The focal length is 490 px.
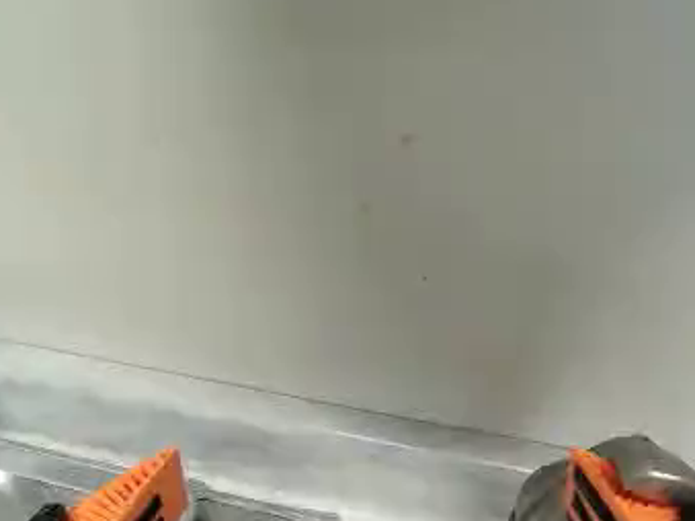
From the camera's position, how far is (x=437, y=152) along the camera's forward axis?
242 millimetres

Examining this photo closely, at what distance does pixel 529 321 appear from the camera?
276 mm

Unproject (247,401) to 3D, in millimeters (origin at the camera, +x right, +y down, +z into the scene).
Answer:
(-78, 110, 372)

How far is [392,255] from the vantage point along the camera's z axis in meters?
0.28

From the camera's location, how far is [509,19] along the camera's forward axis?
20.7 cm

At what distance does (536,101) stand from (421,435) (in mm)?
229

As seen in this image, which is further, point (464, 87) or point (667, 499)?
point (464, 87)

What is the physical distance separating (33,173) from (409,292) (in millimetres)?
237

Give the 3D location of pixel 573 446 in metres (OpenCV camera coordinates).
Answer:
(0.157, 0.129, 0.317)

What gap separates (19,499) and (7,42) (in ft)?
1.21

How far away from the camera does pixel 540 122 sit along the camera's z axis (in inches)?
8.74

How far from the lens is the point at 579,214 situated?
0.24 m

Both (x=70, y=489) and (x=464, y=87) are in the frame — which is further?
(x=70, y=489)

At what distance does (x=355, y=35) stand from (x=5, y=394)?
428mm

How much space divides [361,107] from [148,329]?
0.23 meters

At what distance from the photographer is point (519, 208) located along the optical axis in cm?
24.3

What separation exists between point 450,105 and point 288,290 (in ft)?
0.48

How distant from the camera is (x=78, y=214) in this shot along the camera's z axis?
32.5 cm

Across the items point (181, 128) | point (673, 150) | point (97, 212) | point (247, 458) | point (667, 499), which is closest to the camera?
point (667, 499)

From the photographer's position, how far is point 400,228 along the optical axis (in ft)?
0.88

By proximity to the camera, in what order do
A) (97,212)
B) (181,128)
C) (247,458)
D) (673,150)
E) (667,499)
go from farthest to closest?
(247,458)
(97,212)
(181,128)
(673,150)
(667,499)

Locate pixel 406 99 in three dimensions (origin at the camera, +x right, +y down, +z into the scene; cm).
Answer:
(2.7, -7.0, 23.3)

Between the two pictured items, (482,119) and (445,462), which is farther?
(445,462)
